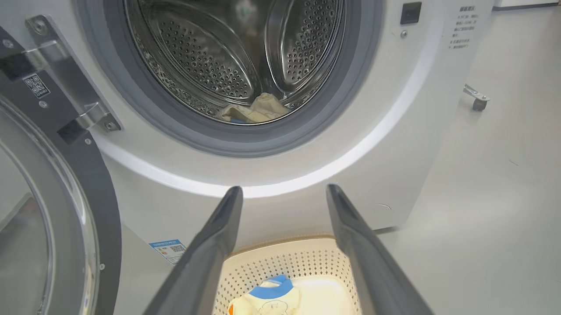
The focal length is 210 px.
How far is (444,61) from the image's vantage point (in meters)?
0.219

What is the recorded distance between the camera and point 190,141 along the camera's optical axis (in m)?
0.306

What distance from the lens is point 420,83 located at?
24.1 centimetres

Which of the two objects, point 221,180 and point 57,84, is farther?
point 221,180

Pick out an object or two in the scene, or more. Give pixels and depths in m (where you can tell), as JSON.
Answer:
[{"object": "basket", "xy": [298, 262]}, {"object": "washing machine", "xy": [420, 144], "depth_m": 0.308}, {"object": "clothes", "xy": [271, 299]}]

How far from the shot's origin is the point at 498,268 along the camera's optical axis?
1.676 ft

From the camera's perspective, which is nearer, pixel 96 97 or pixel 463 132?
pixel 96 97

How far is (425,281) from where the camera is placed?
1.563ft

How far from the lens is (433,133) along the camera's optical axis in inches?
11.58

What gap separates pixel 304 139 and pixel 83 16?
0.281m

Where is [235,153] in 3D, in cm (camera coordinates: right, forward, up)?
(-6.8, 32.6, 2.1)

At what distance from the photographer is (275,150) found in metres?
0.324

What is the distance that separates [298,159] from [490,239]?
2.115 ft

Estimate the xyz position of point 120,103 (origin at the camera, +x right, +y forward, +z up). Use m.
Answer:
(-0.200, 0.263, 0.080)

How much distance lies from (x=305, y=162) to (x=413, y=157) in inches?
6.56

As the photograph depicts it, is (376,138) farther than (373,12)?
Yes

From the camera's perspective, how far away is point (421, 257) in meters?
0.517

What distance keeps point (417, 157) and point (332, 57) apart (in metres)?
0.202
